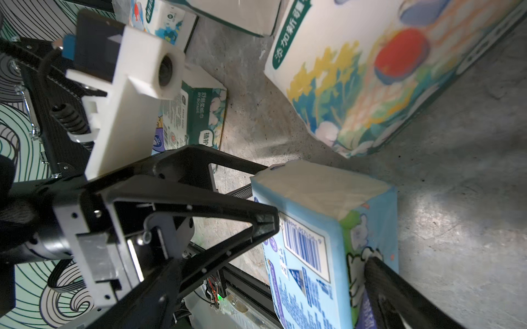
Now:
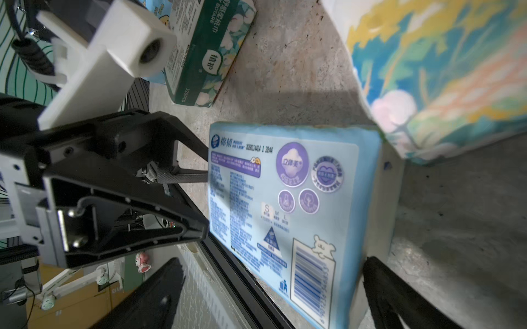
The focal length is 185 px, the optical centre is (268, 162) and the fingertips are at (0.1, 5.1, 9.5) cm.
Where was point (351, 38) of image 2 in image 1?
[289, 95]
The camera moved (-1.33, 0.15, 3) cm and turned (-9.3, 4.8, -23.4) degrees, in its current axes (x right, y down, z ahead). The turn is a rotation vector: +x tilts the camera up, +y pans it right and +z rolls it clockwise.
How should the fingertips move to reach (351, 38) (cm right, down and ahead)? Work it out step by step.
Same point in image 1: (289, 95)
Lens distortion: small
Corrected for the turn = (289, 95) rotated by (9.3, -4.8, 23.4) degrees = (307, 73)
Shift in x = 307 - 351 = -44 px
Pixels from centre = 307 - 268 = 39 px
Depth = (focal length * move right - pixels from centre * move ahead) / shift = (185 * (-1.33) - 39 * 3) / (-44) = (-246.05 - 117) / (-44) = -363.05 / (-44) = 8.3 cm
Right of the camera ~ 3.7 cm
Down from the camera ~ -5.2 cm
Offset = (right, down, depth) - fingertips = (3.7, -5.2, 8.3) - (0.1, 5.1, 9.5) = (3.6, -10.3, -1.2) cm
Between the fingers? no
